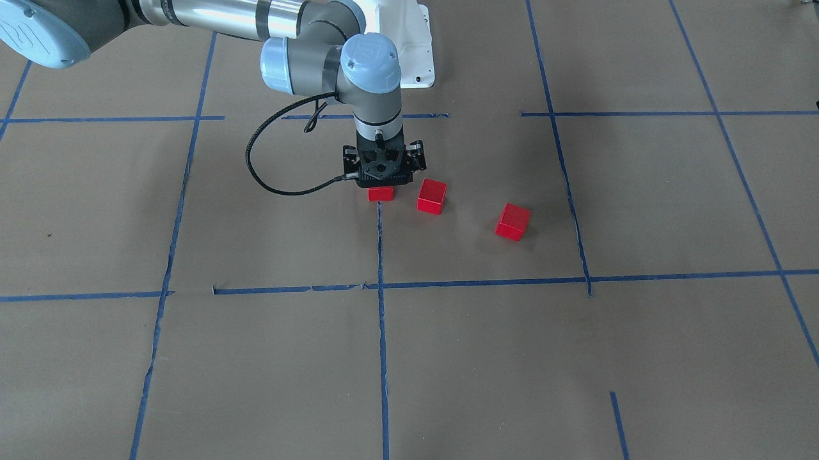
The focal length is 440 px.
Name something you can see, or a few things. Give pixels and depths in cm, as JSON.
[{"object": "torn horizontal blue tape", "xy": [262, 290], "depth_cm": 82.1}, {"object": "short horizontal blue tape", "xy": [123, 294], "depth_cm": 80.9}]
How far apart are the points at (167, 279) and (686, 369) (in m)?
0.959
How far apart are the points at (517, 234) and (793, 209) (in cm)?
61.5
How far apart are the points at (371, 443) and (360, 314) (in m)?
0.217
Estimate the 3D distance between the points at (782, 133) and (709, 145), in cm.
18.4
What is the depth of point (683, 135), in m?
1.013
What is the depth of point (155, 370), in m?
0.757
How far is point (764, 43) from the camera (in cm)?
114.5
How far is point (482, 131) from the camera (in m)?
0.995
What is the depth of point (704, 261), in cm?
88.3
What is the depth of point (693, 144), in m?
1.006
